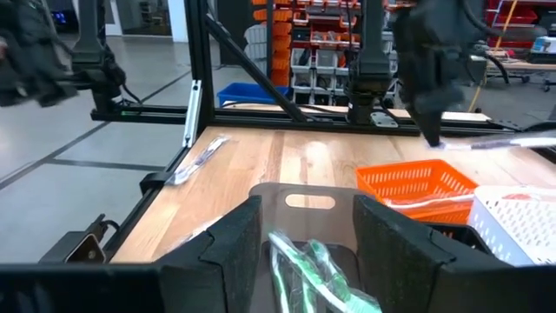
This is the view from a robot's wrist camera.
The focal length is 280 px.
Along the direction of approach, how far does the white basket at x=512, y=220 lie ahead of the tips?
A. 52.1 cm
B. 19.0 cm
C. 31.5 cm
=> B.
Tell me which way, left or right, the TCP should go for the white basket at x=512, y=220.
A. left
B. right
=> B.
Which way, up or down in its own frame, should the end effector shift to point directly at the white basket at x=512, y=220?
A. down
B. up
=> A.
